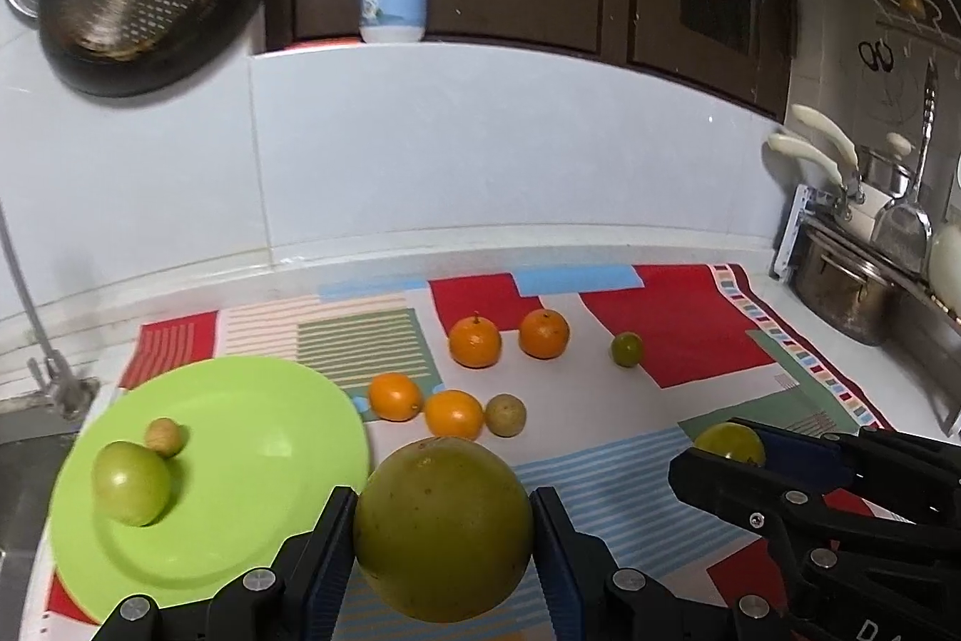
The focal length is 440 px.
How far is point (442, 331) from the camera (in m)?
0.378
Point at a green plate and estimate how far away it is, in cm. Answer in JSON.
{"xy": [249, 472], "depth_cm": 24.8}
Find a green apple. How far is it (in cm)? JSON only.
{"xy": [133, 482], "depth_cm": 19.1}
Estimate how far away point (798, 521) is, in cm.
7.9
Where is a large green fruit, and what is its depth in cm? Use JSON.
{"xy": [443, 529], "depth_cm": 9.2}
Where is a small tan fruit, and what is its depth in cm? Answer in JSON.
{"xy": [165, 436], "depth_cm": 24.1}
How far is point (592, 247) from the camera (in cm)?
45.3
